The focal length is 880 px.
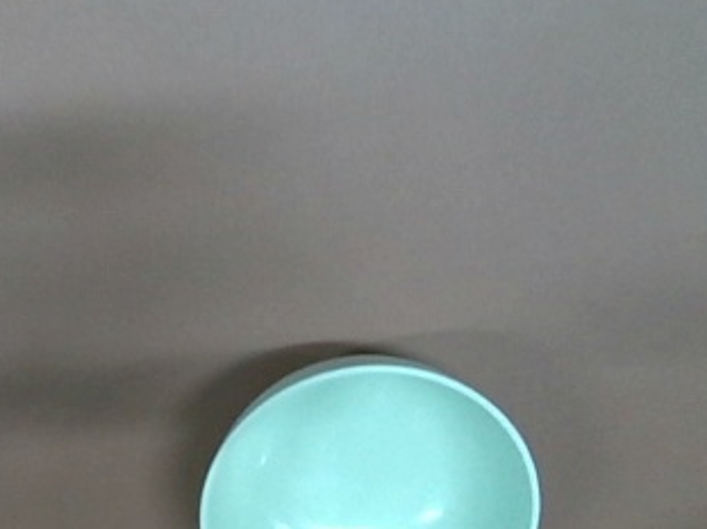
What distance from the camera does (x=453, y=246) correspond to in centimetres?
37.1

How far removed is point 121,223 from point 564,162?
0.583 ft

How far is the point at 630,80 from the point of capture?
0.362 m

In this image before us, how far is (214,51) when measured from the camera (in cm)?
33.7

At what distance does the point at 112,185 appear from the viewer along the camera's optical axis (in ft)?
1.134

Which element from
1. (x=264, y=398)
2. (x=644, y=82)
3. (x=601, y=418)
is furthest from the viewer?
(x=601, y=418)

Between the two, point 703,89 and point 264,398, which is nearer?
point 264,398

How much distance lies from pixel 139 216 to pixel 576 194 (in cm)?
17.5

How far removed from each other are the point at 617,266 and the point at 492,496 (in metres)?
0.108

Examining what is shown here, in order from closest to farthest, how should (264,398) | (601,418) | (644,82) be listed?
(264,398) → (644,82) → (601,418)

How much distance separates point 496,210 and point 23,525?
0.252 m

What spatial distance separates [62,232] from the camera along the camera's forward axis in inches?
13.70

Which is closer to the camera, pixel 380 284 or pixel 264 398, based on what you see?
pixel 264 398

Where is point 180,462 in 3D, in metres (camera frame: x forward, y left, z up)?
(0.384, 0.077, -0.089)

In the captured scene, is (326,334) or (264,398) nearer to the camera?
(264,398)

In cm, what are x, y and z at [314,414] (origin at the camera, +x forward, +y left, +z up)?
(37.6, 1.7, -6.5)

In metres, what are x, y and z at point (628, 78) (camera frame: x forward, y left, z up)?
(0.361, -0.103, 0.070)

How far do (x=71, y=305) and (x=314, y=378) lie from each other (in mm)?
109

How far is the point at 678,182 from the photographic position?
14.78 inches

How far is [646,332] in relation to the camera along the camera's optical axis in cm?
39.3

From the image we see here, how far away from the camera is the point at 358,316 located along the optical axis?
375 mm

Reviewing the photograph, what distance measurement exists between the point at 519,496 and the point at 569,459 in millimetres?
52

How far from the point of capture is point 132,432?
376mm
